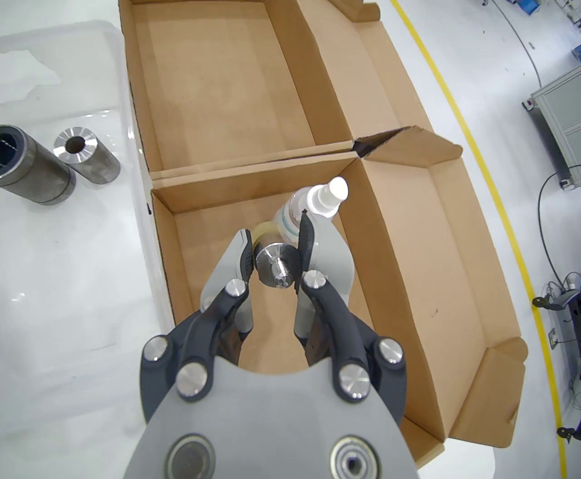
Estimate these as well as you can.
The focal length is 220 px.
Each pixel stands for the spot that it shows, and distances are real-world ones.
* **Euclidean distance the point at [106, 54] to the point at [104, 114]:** 3 inches
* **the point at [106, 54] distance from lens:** 8 inches
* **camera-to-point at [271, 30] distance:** 13 inches
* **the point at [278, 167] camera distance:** 8 inches
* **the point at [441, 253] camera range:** 12 inches
